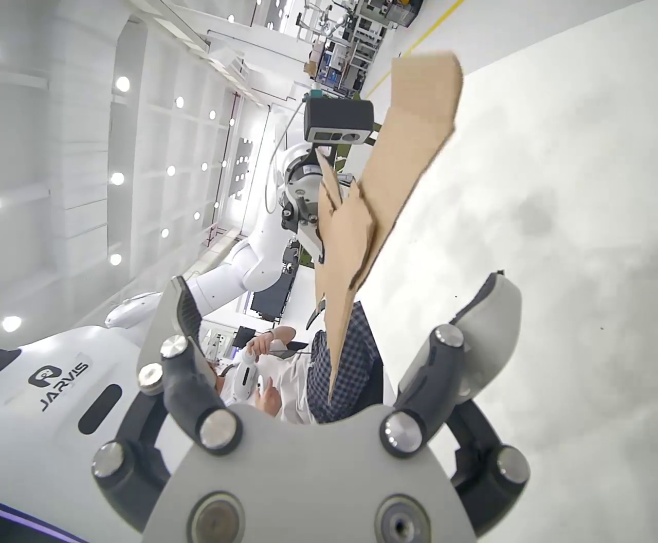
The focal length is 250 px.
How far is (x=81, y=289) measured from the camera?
4076 mm

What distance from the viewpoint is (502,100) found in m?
0.35

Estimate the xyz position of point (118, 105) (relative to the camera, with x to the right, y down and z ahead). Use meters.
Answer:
(-3.465, -2.752, 3.976)

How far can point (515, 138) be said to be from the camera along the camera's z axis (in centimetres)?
31.0

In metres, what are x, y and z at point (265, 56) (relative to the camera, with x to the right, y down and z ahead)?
(-1.085, -4.285, 4.808)

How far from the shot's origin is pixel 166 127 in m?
4.96

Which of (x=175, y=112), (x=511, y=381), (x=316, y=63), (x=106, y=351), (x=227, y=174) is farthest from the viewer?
(x=227, y=174)

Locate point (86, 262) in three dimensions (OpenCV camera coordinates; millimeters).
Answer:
(-4049, -22, 4094)

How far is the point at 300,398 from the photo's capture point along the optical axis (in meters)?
0.91

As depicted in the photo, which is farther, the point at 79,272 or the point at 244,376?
the point at 79,272

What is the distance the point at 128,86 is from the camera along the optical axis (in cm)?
400.9

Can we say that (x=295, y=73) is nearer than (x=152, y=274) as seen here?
Yes

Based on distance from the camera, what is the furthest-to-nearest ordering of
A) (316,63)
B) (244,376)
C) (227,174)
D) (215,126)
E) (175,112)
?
(227,174), (215,126), (175,112), (316,63), (244,376)

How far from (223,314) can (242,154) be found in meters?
4.72

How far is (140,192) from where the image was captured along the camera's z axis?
15.730ft

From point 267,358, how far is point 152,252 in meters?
5.75

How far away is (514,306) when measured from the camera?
0.246 feet

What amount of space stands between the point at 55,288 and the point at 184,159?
368.9cm

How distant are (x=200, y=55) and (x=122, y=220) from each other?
3.97 metres

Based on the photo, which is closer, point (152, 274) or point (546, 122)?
point (546, 122)

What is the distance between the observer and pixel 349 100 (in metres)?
0.23

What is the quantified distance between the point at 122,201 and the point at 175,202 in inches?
52.71

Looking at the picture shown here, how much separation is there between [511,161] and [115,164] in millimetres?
5806
